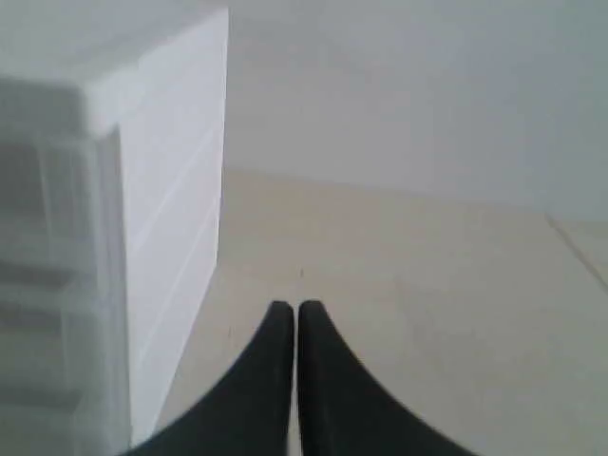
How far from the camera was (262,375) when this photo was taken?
8.1 centimetres

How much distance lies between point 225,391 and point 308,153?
1.934 ft

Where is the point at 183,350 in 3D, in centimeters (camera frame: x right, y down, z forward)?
(-9.6, 11.2, 38.0)

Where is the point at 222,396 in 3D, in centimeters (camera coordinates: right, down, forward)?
(-1.3, 2.9, 7.5)

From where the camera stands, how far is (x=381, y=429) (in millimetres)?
65

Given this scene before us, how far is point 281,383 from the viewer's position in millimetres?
80

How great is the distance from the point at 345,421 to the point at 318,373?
1.6 cm

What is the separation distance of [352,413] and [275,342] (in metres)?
0.03

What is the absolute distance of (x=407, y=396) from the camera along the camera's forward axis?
0.36m

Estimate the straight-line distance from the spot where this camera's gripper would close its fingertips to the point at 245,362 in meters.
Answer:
0.03

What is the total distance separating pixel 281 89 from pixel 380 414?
0.58 metres

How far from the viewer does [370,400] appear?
74 mm

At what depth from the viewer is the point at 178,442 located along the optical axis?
0.198 ft

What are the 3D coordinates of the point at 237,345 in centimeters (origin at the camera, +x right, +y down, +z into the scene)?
(-5.5, 11.2, 39.3)

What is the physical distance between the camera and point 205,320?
0.42 m

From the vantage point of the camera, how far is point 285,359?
0.293 feet

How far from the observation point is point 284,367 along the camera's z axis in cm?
8.7
